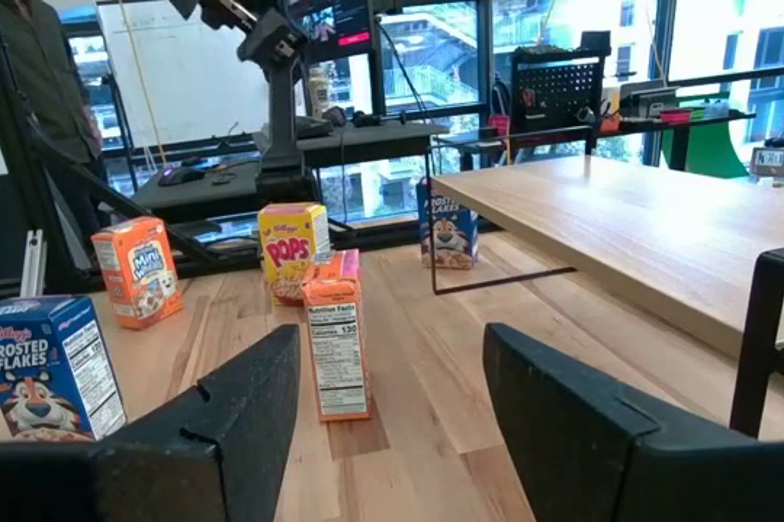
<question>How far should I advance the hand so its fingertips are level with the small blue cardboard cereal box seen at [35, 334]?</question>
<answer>About 199mm</answer>
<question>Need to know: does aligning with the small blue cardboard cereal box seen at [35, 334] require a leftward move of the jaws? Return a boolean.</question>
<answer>True</answer>
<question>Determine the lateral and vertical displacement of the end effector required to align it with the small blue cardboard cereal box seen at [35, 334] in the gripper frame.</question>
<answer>Left: 238mm, down: 111mm</answer>
